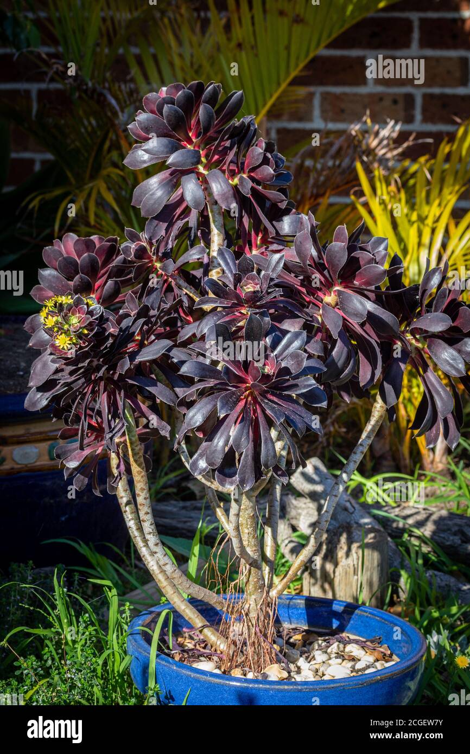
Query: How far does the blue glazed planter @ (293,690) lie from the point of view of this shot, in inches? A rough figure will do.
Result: 58
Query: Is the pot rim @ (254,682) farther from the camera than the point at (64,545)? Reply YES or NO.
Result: NO
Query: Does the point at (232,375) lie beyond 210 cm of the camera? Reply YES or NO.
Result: NO
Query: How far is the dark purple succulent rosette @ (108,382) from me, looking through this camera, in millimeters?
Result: 1516
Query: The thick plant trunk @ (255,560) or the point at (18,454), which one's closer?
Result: thick plant trunk @ (255,560)
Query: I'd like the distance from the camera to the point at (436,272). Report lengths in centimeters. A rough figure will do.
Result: 153
